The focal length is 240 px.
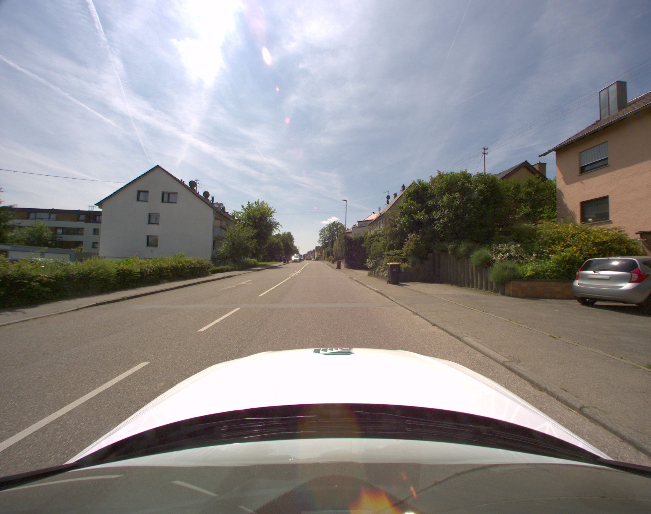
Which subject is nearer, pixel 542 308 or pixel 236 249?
pixel 542 308

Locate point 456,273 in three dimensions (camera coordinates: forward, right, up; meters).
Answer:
(11.98, 6.24, -0.89)

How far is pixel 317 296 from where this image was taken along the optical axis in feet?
31.5

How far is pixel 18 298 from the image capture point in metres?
7.04

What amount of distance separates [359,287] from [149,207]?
95.6 ft

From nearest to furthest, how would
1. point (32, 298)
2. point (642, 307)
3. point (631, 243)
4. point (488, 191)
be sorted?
point (642, 307) → point (32, 298) → point (631, 243) → point (488, 191)

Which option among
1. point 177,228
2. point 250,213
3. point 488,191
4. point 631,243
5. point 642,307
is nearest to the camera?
point 642,307

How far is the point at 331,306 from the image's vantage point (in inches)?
293

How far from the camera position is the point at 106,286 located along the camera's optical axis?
968 cm

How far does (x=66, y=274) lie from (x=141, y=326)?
5.67 m

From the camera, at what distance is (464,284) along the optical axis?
11.4 m

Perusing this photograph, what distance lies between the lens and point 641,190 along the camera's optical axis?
36.3 ft

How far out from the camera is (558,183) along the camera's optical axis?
14758mm

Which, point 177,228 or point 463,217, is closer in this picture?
point 463,217

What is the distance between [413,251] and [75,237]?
6968 centimetres

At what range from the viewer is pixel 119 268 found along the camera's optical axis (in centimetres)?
1030

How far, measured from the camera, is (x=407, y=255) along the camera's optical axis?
14430 mm

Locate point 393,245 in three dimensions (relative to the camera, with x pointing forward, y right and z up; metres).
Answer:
(16.72, 4.33, 0.70)

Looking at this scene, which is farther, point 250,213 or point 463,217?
point 250,213

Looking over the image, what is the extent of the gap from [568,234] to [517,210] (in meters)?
8.60

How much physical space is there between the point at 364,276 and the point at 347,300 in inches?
350

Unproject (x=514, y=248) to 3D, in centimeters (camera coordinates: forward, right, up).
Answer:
(1006, 762, 30)

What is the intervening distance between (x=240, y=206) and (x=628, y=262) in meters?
36.0
